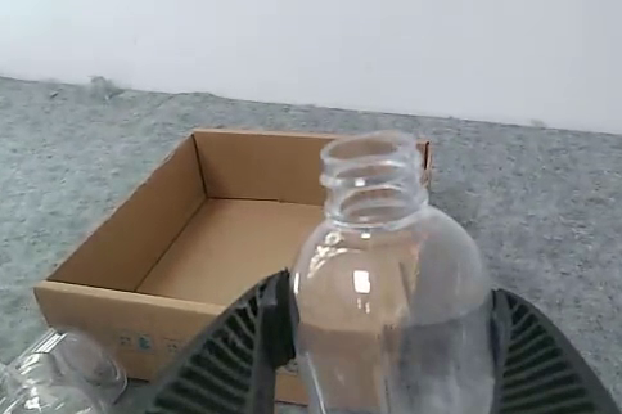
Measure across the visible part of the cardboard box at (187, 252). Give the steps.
Real size ≈ 15.5 cm
Opposite edges: (99, 340), (307, 134)
Size in pixels = √((307 − 99)² + (340 − 134)²) = 293 px
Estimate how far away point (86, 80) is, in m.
0.55
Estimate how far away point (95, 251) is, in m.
0.28
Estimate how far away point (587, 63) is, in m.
0.41
